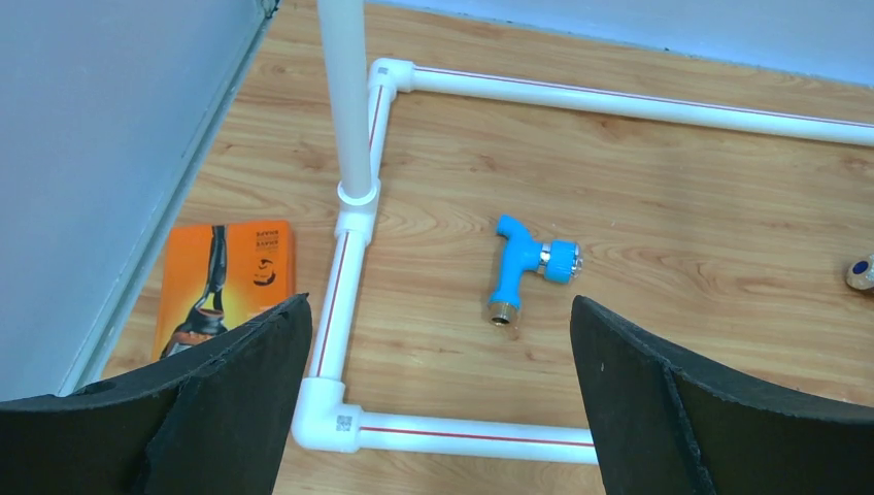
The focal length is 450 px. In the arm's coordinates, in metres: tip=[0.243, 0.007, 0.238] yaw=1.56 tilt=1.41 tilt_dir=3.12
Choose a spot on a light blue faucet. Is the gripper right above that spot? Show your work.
Light blue faucet: at (550, 258)
Spot straight below the gripper: (418, 414)
Error right in the picture ~ 0.112 m
Error up in the picture ~ 0.132 m
Picture right, in the arm's axes = (cos(yaw), sin(yaw)) = (cos(1.56), sin(1.56)) = (0.011, 1.000)
Picture up, in the arm's axes = (-sin(yaw), cos(yaw)) = (-1.000, 0.011)
Move = error right * picture right + error up * picture up = 0.112 * (0.011, 1.000) + 0.132 * (-1.000, 0.011) = (-0.131, 0.113) m
Target = tip + move = (0.243, 0.007) + (-0.131, 0.113) = (0.112, 0.120) m
Length of the move = sqrt((-0.131)**2 + 0.113**2) = 0.173 m
Lined up (within 0.02 m)? 0.173 >= 0.02, so no
